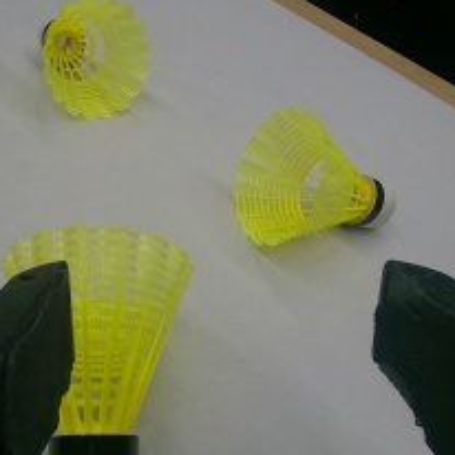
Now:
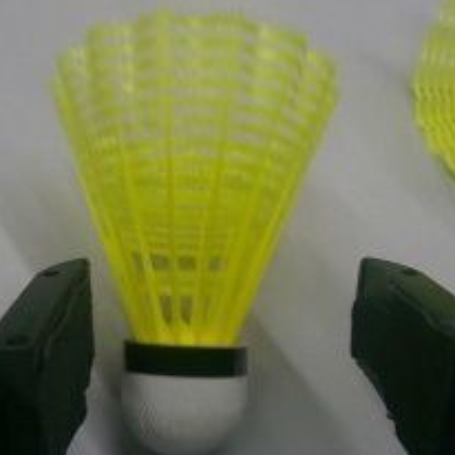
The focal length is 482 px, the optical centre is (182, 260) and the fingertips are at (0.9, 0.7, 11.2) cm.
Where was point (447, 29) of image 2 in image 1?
[250, 163]
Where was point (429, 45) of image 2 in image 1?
[241, 172]
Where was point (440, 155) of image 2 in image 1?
[251, 236]
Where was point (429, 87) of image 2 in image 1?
[245, 196]
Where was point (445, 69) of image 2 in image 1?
[253, 186]
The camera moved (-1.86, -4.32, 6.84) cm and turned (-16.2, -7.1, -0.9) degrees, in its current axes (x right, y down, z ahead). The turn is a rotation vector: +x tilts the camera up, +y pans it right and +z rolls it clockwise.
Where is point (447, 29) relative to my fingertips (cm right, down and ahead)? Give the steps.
In image 1: (250, 163)
Lens distortion: small
Without the rotation = (250, 163) rotated by (16.2, 7.1, 0.9) degrees = (327, 5)
Disparity in x = 327 - 447 = -120 px
Pixels from centre = 327 - 182 = 145 px
Depth = (focal length × move right - pixels from centre × move ahead) / disparity = (482 × (-1.86) - 145 × 6.84) / (-120) = (-896.52 - 991.8) / (-120) = -1888.32 / (-120) = 15.7 cm
Right of the camera ≈ 8.7 cm
Down from the camera ≈ -7.7 cm
Offset = (right, down, depth) - fingertips = (8.7, -7.7, 15.7) - (0.9, 0.7, 11.2) = (7.8, -8.4, 4.5) cm
Would the fingertips close on that exact spot? no
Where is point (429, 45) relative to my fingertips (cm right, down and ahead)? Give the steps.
In image 1: (241, 172)
Lens distortion: small
Without the rotation = (241, 172) rotated by (16.2, 7.1, 0.9) degrees = (315, 16)
Disparity in x = 315 - 429 = -114 px
Pixels from centre = 315 - 182 = 133 px
Depth = (focal length × move right - pixels from centre × move ahead) / disparity = (482 × (-1.86) - 133 × 6.84) / (-114) = (-896.52 - 909.72) / (-114) = -1806.24 / (-114) = 15.8 cm
Right of the camera = (x - centre x) × depth / focal length = (429 - 182) × 15.8 / 482 = 8.1 cm
Down from the camera = (y - centre y) × depth / focal length = (45 - 260) × 15.8 / 482 = -7.0 cm
Offset = (right, down, depth) - fingertips = (8.1, -7.0, 15.8) - (0.9, 0.7, 11.2) = (7.2, -7.7, 4.6) cm
Would the fingertips close on that exact spot? no
